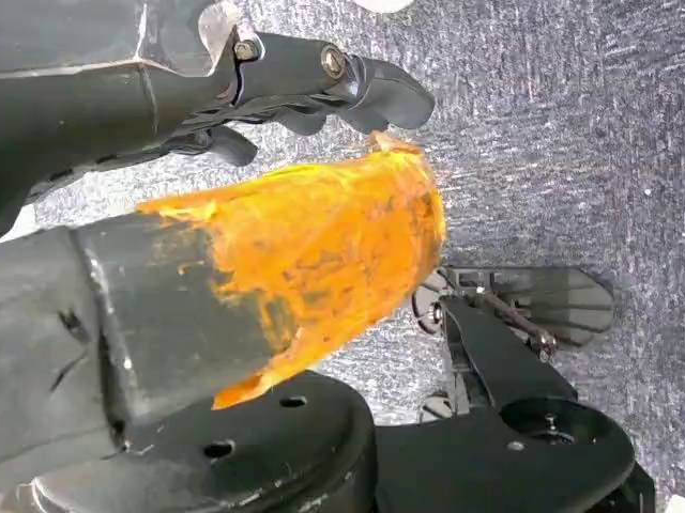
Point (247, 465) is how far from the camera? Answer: 11.8 centimetres
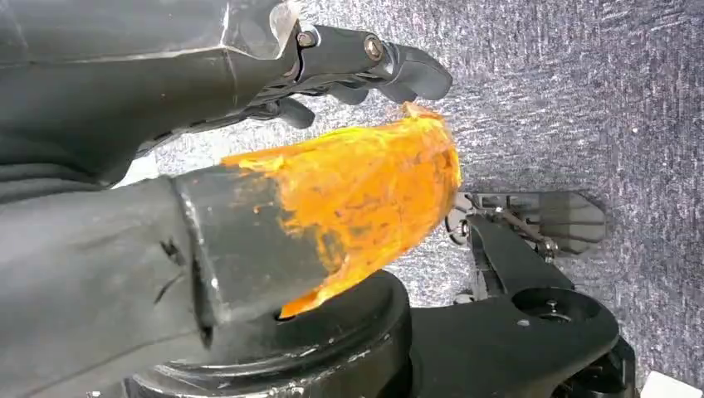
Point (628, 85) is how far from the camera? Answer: 42.8 centimetres
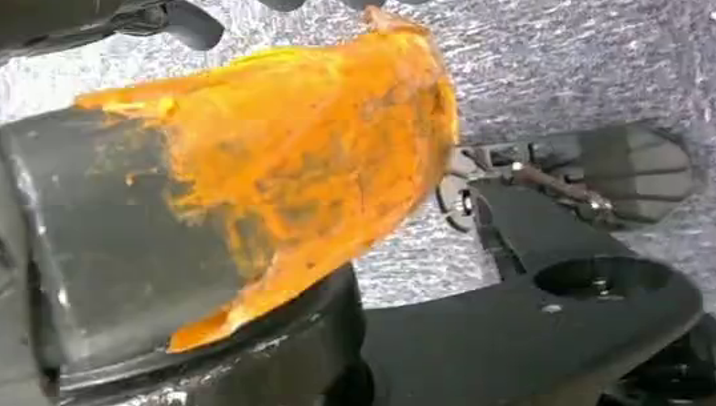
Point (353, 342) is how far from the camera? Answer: 14.0 centimetres
